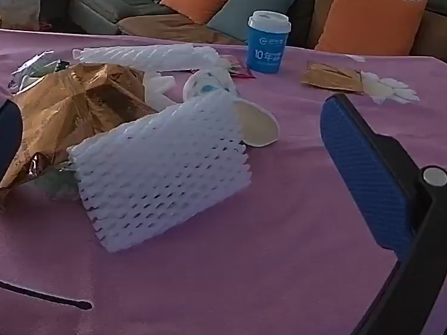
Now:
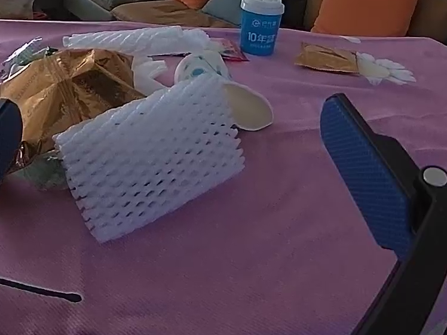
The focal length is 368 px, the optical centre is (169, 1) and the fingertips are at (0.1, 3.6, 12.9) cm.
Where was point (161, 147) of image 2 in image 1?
[172, 160]
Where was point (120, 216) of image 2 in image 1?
[131, 227]
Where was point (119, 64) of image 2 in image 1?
[131, 79]
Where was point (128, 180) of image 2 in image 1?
[139, 192]
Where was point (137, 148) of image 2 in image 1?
[149, 161]
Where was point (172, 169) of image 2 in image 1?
[183, 182]
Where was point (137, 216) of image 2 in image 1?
[147, 227]
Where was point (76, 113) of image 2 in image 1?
[89, 126]
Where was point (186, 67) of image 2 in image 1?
[195, 84]
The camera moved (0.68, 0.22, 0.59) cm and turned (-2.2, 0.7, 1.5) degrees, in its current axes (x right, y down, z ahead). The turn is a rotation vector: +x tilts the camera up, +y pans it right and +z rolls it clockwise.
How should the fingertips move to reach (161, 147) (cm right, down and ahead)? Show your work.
Same point in image 1: (172, 160)
Lens distortion: too large to triangulate
Estimated depth ≈ 20.6 cm
Right of the camera ≈ -0.5 cm
Down from the camera ≈ 8.7 cm
From the fingertips = (right, down, depth) - fingertips = (-0.5, 8.7, 20.6) - (0.1, 3.6, 12.9) = (-0.6, 5.1, 7.7) cm
Is that point where the fingertips would close? no
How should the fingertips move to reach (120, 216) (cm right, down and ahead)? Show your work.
Same point in image 1: (131, 227)
Lens distortion: too large to triangulate
Estimated depth ≈ 17.9 cm
Right of the camera ≈ -2.8 cm
Down from the camera ≈ 12.1 cm
From the fingertips = (right, down, depth) - fingertips = (-2.8, 12.1, 17.9) - (0.1, 3.6, 12.9) = (-2.9, 8.5, 5.0) cm
Is that point where the fingertips would close? no
